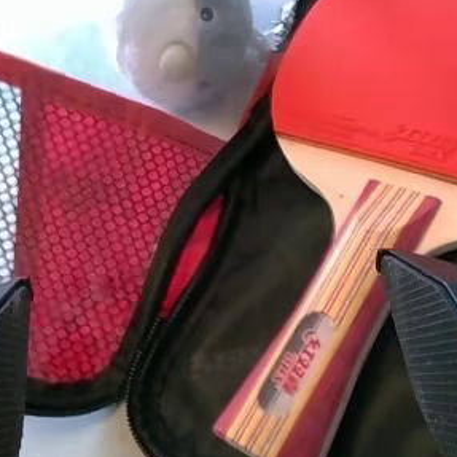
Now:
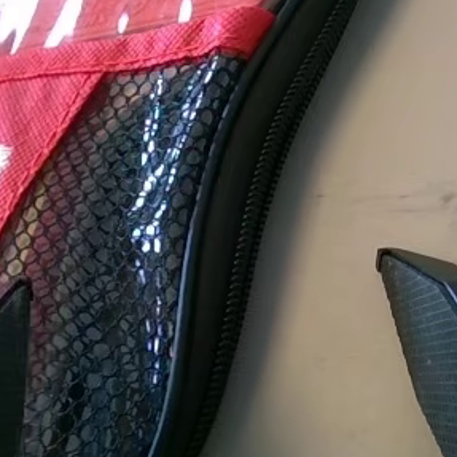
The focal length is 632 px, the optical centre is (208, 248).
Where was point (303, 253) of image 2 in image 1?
out of view
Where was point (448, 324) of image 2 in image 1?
on the gripper
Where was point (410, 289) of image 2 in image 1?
on the gripper
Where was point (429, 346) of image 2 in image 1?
on the gripper
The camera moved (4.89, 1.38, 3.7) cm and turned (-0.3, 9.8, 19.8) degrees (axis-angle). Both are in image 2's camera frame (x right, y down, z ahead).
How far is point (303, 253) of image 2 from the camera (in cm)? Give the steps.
Match in image 1: out of view, so can't triangulate
Depth ≈ 14.4 cm
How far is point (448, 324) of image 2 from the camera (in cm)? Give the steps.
Match in image 1: it moves with the camera, so can't triangulate
Depth ≈ 10.0 cm
